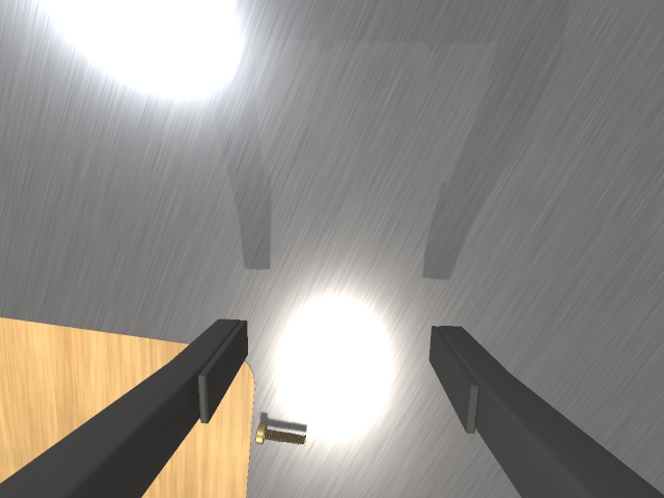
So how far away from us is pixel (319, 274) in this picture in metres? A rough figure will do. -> about 0.15 metres
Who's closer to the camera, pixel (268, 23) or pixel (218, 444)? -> pixel (268, 23)
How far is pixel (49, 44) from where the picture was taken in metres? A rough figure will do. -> about 0.13 metres
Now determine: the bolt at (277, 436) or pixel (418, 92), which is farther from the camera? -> the bolt at (277, 436)
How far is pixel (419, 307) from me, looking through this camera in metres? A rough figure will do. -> about 0.15 metres
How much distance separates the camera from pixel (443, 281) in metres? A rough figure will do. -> about 0.14 metres
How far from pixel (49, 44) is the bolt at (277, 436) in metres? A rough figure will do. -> about 0.20 metres
